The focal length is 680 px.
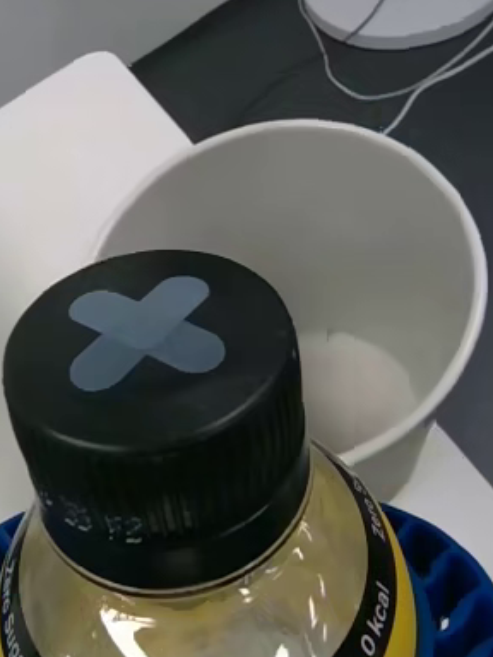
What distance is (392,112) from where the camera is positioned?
164.7 cm

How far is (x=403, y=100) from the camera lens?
1.66 m

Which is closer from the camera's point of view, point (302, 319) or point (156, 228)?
point (156, 228)

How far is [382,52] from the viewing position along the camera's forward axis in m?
1.75

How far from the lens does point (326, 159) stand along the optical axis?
39.9 cm

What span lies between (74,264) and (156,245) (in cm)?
28.6

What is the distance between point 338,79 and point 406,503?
146.8cm

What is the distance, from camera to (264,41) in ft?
6.16

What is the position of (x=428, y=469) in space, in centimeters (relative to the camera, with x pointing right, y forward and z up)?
(13.5, 51.2, -10.4)

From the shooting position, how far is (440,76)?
5.464 ft

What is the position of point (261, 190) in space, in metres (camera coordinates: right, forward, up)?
(0.009, 0.429, 0.089)

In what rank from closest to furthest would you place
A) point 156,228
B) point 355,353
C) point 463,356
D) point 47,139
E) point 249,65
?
point 463,356, point 156,228, point 355,353, point 47,139, point 249,65

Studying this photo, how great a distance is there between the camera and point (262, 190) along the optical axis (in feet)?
1.41

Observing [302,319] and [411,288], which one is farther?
[302,319]

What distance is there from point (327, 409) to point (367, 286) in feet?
0.36

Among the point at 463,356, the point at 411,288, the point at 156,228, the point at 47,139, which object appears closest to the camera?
the point at 463,356

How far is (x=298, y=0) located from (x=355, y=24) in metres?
0.26

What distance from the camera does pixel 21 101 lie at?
31.85 inches

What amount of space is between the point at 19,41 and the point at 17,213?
1.16m

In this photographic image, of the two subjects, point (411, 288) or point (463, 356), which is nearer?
point (463, 356)

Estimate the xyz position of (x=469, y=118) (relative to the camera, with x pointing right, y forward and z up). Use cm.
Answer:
(52.3, 158.5, 49.5)

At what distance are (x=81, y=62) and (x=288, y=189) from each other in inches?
20.25

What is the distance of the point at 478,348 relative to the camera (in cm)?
132.7
